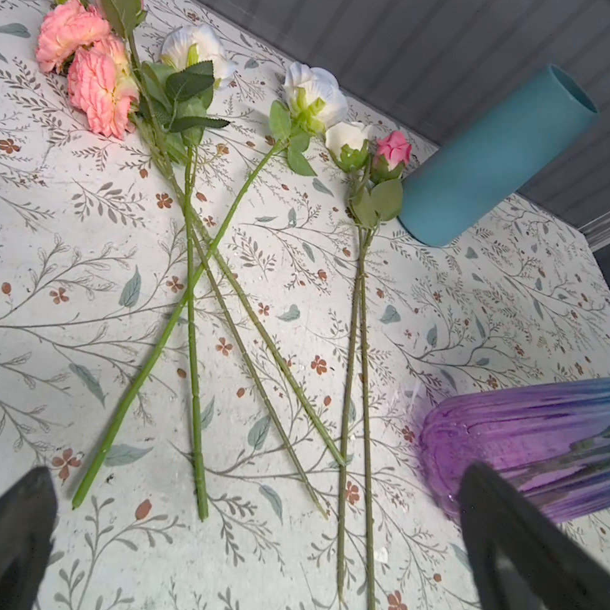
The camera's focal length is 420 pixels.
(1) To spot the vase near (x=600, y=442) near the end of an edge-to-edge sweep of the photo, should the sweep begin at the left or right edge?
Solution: left
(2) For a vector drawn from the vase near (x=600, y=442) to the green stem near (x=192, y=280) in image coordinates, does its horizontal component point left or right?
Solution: left
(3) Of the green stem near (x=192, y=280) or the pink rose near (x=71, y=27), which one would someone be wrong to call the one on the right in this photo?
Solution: the pink rose
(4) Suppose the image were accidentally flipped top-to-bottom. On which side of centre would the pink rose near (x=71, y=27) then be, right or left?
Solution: left
